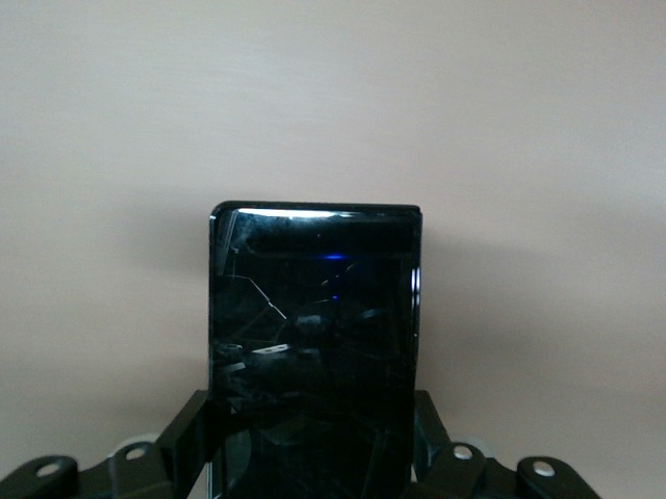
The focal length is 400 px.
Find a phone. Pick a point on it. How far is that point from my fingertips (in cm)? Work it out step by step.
Where the fingertips would meet: pixel (310, 406), depth ≈ 16.4 cm
Phone: pixel (315, 281), depth ≈ 13.1 cm
Forward = object depth - fingertip depth = 13.1 - 16.4 = -3.3 cm
Right of the fingertips ≈ 0.4 cm
Down from the fingertips ≈ -5.3 cm
Distance = sqrt(forward^2 + right^2 + down^2) = sqrt((-3.3)^2 + 0.4^2 + (-5.3)^2) = 6.3 cm
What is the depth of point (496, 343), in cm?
22.0
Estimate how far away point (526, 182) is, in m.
0.203
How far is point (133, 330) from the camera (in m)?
0.204
